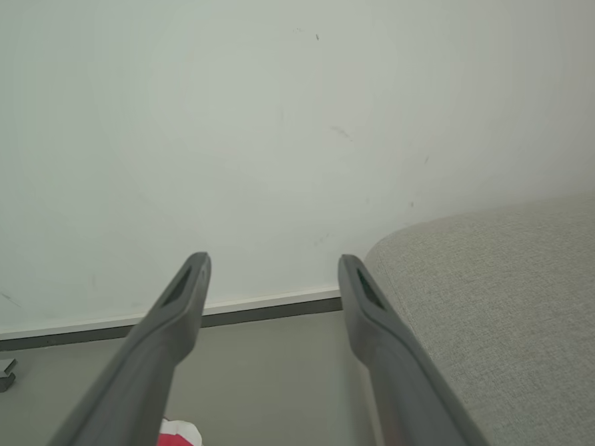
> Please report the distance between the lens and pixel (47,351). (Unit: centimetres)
84.0 centimetres
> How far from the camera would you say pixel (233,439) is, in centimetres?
55.8 centimetres
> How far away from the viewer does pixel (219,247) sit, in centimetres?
73.6 centimetres
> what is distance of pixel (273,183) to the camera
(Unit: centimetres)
67.4 centimetres
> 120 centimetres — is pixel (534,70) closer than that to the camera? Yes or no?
yes
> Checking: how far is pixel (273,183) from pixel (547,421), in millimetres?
558 millimetres
